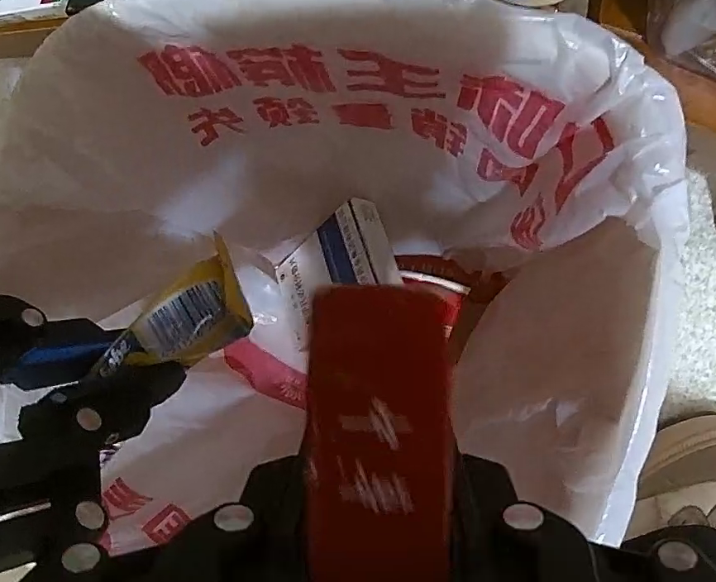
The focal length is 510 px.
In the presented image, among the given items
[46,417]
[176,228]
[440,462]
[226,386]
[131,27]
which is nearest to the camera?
[440,462]

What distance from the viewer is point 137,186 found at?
19.4cm

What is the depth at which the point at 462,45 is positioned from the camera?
129mm

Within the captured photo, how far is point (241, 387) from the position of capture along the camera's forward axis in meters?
0.316

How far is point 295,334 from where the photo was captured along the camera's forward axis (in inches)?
12.62

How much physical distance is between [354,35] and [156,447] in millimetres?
220

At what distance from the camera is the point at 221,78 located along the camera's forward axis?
17.5 cm

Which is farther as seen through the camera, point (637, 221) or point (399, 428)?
point (637, 221)

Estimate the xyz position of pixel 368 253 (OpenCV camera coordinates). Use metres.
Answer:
(0.005, -0.020, 0.270)

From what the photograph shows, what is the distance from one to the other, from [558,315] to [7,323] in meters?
0.167

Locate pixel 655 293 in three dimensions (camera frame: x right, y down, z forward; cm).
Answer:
(7.0, 0.0, 10.6)

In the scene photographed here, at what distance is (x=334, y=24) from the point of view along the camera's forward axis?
0.135m

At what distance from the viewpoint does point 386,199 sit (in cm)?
25.3

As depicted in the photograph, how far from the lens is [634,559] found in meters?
0.071

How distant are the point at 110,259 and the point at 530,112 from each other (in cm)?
17.1

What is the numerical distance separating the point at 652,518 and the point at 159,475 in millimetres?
285

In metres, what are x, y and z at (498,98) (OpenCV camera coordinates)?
(0.043, -0.061, 0.148)

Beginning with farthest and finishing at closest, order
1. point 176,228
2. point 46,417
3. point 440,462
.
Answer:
point 176,228 > point 46,417 > point 440,462

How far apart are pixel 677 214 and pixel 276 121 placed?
158 millimetres

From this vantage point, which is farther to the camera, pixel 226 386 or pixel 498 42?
pixel 226 386

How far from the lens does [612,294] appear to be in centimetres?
12.3

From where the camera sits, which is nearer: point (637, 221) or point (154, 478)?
point (637, 221)

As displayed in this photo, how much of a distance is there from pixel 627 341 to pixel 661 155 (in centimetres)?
4.8
